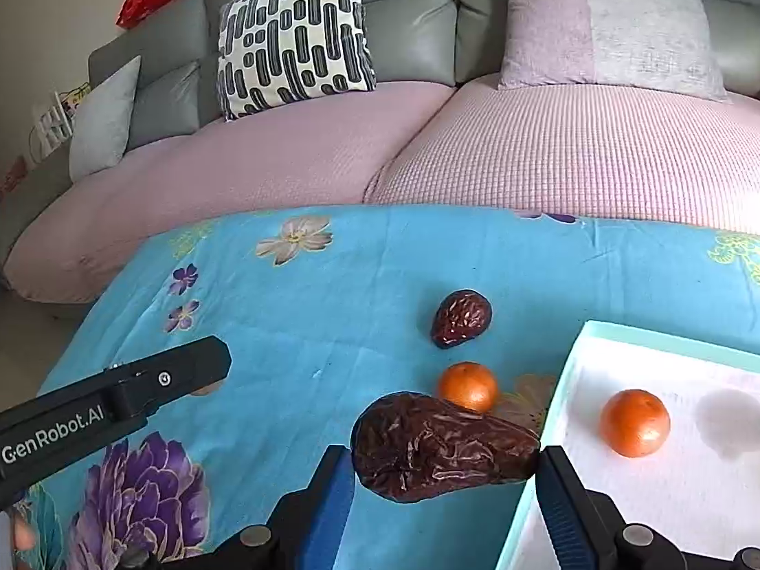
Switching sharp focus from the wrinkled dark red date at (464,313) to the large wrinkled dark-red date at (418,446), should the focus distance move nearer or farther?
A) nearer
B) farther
A)
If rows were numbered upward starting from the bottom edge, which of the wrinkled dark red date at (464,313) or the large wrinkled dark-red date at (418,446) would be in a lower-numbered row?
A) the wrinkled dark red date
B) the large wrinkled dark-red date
B)
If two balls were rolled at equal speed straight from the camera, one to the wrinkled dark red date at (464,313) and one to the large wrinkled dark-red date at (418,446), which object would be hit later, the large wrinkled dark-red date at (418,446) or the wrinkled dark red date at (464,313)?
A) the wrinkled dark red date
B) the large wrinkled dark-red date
A)
